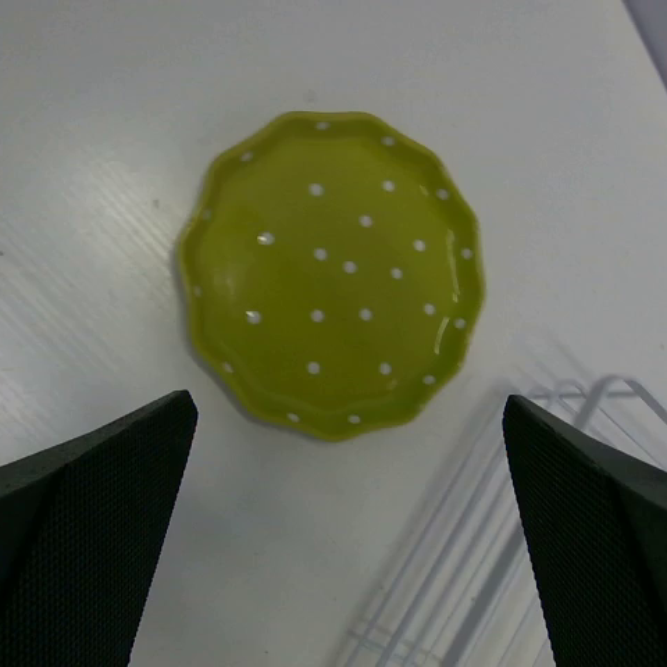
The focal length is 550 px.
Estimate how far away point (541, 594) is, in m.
0.116
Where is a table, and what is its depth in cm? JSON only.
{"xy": [300, 521], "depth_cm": 33.6}
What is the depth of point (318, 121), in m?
0.314
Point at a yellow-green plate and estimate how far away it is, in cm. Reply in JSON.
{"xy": [331, 271], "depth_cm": 33.3}
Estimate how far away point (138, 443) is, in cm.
11.5
